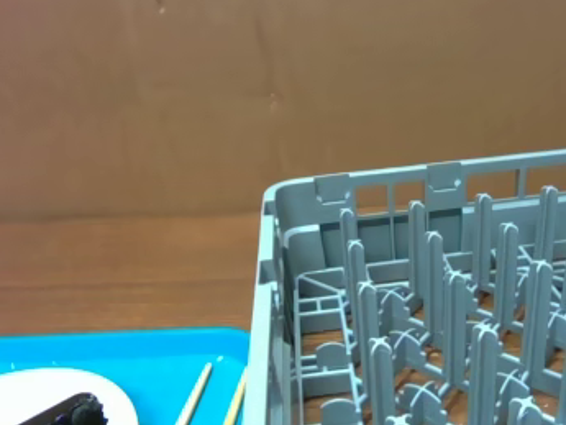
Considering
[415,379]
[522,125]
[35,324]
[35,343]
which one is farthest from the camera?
[522,125]

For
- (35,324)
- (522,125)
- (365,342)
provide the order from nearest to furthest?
(365,342)
(35,324)
(522,125)

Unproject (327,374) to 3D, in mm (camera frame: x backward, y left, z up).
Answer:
(-344, -29, -106)

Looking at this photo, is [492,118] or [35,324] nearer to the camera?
[35,324]

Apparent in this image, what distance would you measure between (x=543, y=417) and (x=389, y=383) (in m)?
0.11

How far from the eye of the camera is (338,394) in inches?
13.69

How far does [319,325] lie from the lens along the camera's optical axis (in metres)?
0.41

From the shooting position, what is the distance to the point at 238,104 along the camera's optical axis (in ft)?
1.98

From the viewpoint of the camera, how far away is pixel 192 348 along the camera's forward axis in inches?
16.20

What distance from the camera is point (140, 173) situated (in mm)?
664

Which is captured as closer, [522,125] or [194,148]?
[522,125]

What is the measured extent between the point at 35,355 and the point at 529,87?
0.52 metres

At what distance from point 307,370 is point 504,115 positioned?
1.187 feet

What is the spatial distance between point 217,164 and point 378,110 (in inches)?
7.78

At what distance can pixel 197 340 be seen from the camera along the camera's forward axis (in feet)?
1.35

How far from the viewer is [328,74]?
0.57 meters

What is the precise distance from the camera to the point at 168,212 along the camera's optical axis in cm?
68.0

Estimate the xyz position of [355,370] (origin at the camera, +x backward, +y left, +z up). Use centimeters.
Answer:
(-36.9, -5.1, -11.1)

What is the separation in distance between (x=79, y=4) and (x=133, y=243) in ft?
0.84

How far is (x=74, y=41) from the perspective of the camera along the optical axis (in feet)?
2.01

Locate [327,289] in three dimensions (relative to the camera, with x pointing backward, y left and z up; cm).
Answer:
(-43.9, -3.8, -6.4)

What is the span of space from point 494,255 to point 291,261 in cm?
17.6

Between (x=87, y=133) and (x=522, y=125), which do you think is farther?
(x=87, y=133)
